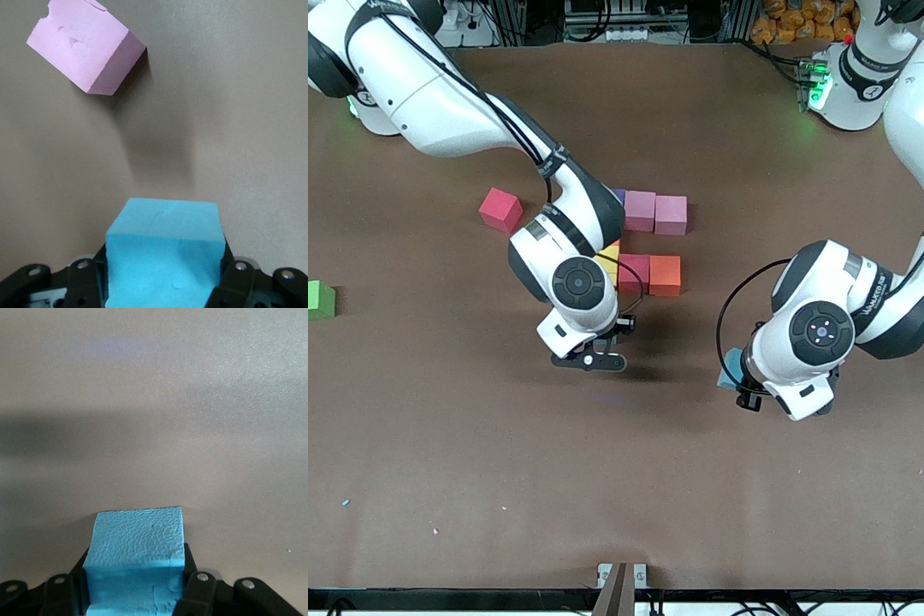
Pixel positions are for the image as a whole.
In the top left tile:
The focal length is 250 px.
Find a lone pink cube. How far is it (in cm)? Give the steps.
Position in the image: (83, 48)
Opposite edges: (61, 72), (110, 13)
Size in the image = √((110 - 61)² + (72 - 13)²) = 77 px
Actual size ≈ 6.0 cm
Distance from the camera = focal length × actual size / size in the image = 250 × 6.0 / 77 = 19.5 cm
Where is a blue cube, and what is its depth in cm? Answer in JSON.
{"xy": [164, 247], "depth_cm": 12.0}
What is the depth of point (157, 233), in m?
0.12
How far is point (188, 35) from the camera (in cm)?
23.8
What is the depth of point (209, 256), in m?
0.12
